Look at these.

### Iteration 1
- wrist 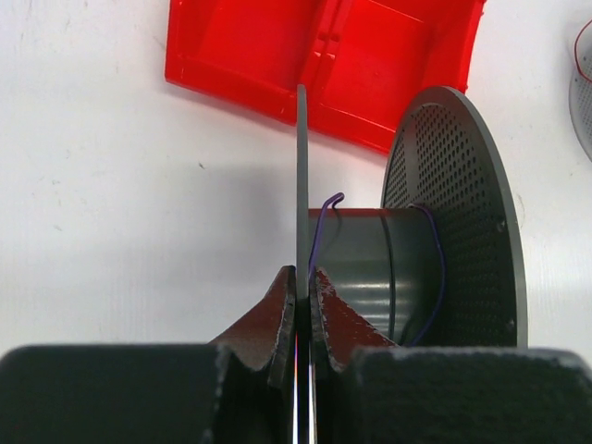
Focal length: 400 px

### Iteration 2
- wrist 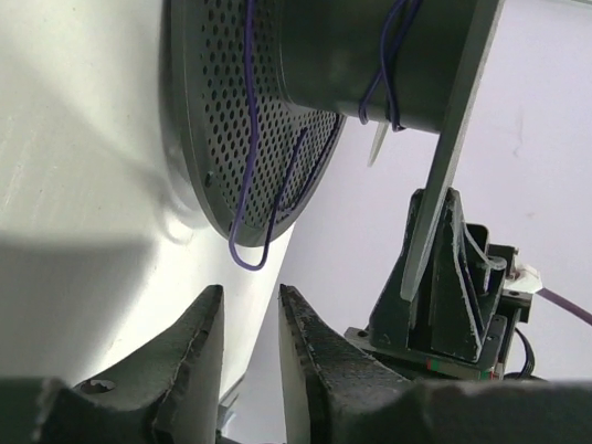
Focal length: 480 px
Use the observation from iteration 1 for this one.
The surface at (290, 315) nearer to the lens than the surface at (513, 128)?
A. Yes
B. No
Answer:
A.
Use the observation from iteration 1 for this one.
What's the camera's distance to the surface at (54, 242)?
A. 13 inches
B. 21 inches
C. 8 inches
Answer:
A.
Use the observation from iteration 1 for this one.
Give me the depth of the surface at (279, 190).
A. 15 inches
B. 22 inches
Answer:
A.
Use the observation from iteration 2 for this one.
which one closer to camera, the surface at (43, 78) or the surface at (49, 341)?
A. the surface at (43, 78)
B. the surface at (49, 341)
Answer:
A.
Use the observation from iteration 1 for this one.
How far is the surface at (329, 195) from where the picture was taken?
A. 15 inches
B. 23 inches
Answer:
A.
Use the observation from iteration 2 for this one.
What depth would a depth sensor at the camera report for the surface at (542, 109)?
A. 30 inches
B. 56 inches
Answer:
A.
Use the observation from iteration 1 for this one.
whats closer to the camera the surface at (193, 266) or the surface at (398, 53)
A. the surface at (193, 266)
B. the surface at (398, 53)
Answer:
A.
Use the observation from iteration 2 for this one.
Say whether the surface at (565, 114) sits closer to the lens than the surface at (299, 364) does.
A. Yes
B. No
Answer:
B.
